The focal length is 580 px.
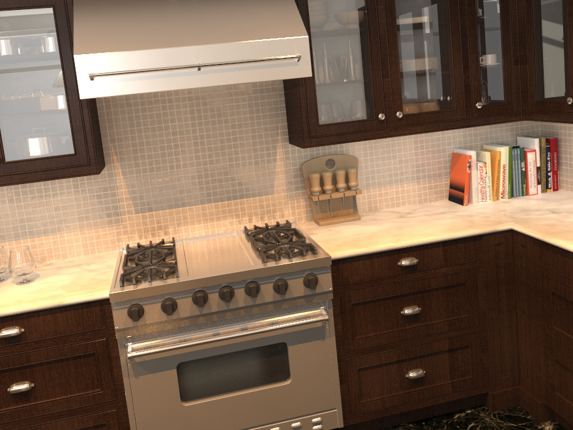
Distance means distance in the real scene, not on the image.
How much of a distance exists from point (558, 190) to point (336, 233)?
1.37m

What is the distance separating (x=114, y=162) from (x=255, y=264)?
3.08ft

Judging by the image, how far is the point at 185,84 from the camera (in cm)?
226

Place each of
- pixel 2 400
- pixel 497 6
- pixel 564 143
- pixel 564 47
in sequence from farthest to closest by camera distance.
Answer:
pixel 564 143
pixel 497 6
pixel 564 47
pixel 2 400

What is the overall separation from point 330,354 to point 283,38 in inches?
54.4

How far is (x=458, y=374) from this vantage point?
281cm

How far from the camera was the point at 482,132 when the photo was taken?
3241 mm

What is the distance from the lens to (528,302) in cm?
268

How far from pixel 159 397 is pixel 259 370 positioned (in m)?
0.43

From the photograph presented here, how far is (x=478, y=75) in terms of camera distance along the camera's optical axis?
2.84 m

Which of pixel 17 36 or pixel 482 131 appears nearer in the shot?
pixel 17 36

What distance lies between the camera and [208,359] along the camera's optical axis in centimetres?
251

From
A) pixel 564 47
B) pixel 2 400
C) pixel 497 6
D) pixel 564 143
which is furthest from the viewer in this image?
pixel 564 143

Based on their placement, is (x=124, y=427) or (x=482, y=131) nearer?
(x=124, y=427)

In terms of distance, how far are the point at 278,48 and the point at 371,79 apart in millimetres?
616

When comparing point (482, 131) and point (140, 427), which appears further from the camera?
point (482, 131)

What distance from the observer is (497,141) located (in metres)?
3.27

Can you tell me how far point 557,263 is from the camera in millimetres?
2436

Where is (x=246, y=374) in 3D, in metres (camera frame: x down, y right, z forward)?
(0.68, -0.17, 2.56)

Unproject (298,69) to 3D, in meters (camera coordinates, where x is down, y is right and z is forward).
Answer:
(-0.60, 0.05, 2.35)

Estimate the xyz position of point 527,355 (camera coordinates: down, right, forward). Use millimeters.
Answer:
(661, 1136, 2783)

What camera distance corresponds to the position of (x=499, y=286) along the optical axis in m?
2.75

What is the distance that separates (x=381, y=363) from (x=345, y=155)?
1045 mm
